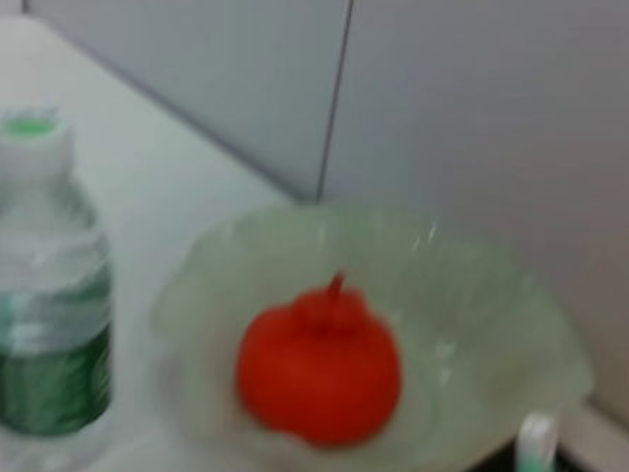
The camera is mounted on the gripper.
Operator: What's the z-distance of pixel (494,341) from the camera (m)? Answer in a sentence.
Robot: Pixel (494,341) appears at a camera distance of 0.488 meters.
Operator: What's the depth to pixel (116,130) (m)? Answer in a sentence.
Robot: Pixel (116,130) has a depth from the camera of 0.679 meters.
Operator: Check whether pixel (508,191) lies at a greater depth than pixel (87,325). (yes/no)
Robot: Yes.
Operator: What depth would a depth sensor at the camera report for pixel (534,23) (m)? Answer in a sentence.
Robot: The camera is separated from pixel (534,23) by 0.451 meters.
